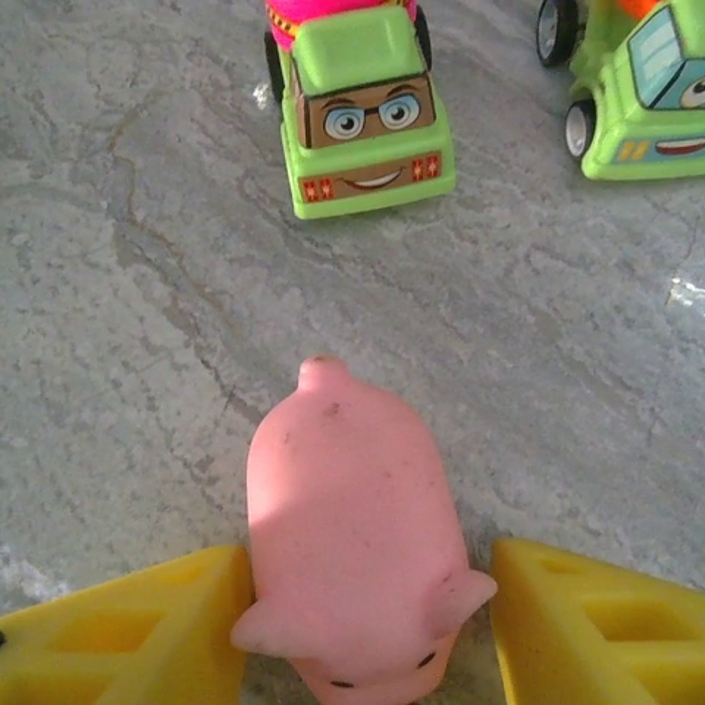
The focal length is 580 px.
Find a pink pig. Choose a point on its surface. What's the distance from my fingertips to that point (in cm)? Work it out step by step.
Where the fingertips would meet: pixel (371, 570), depth ≈ 9.3 cm
Pink pig: pixel (367, 588), depth ≈ 7.1 cm
Ahead = object depth - fingertip depth = 7.1 - 9.3 = -2.2 cm
Right of the fingertips ≈ -0.1 cm
Down from the fingertips ≈ -0.6 cm
Distance = √(ahead² + right² + down²) = √((-2.2)² + (-0.1)² + (-0.6)²) = 2.3 cm
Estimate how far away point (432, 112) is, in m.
0.09
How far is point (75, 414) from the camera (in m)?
0.10
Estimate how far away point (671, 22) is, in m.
0.09
